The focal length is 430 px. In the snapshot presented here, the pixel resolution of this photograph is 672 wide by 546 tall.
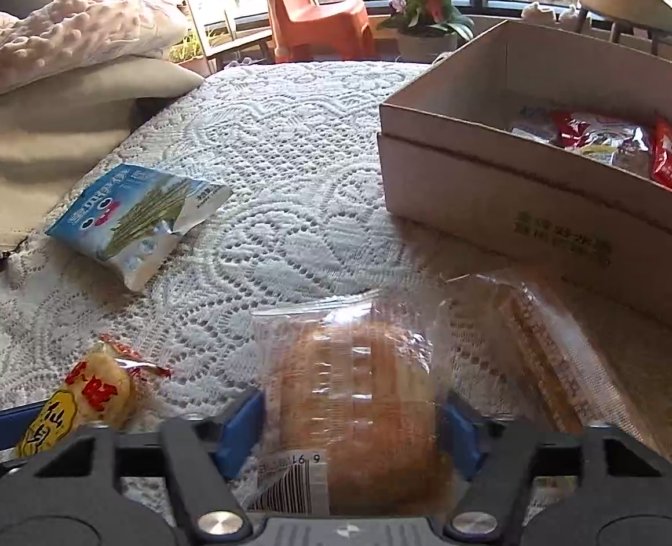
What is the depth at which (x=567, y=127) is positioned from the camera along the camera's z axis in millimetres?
260

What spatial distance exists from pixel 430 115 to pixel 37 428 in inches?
9.05

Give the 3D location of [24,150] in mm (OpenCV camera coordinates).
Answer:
(-279, -113, 301)

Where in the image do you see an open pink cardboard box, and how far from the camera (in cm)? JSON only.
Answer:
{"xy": [546, 217], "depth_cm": 17.6}

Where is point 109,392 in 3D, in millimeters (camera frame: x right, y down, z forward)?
(-102, 52, 169)

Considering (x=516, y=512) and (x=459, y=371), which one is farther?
(x=459, y=371)

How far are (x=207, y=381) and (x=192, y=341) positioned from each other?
26 mm

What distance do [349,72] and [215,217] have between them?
23.2 cm

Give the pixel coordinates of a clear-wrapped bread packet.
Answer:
[354,385]

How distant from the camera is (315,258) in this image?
23.0 cm

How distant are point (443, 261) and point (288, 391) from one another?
0.119 meters

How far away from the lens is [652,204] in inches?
5.36

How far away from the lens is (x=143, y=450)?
7.9 centimetres

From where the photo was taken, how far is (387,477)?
0.106 m

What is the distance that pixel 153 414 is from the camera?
18.0 cm

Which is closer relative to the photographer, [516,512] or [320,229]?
[516,512]

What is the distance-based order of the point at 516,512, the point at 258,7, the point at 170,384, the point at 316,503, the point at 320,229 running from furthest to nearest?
the point at 258,7
the point at 320,229
the point at 170,384
the point at 316,503
the point at 516,512

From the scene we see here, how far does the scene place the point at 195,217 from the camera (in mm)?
262

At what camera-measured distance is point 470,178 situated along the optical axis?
0.190 meters
